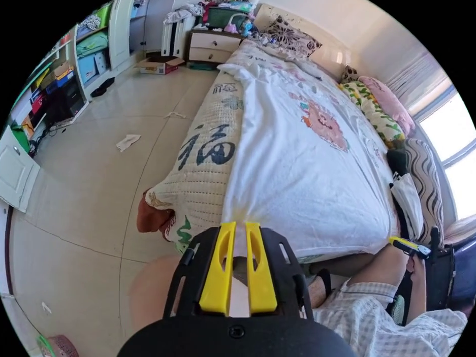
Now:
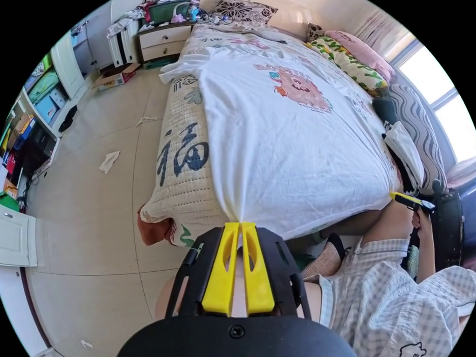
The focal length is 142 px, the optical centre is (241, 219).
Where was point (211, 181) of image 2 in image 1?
[228, 178]
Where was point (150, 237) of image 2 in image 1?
[145, 223]
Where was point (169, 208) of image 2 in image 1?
[180, 193]
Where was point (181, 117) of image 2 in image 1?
[214, 116]
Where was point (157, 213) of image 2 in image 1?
[165, 197]
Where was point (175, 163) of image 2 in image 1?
[199, 153]
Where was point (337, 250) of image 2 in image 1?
[325, 285]
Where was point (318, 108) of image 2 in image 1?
[336, 146]
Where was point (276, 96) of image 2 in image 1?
[302, 125]
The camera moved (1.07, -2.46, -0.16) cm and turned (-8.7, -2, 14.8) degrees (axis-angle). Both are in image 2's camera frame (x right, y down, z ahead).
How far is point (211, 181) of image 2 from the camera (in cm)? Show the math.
Match in image 1: (228, 178)
Lens distortion: small
Corrected for the turn = (228, 178) rotated by (8.7, 2, -14.8) degrees = (219, 158)
Shift in y = 158 - 181 = -23 px
Pixels from centre = 158 - 219 = -61 px
Depth = (focal length * move down - pixels from centre * move ahead) / shift = (142 * (-2.46) - (-61) * (-0.16)) / (-23) = (-349.32 - 9.76) / (-23) = -359.08 / (-23) = 15.6 cm
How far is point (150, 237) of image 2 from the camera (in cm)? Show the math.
Match in image 1: (145, 223)
Lens distortion: too large to triangulate
Depth ≈ 31.2 cm
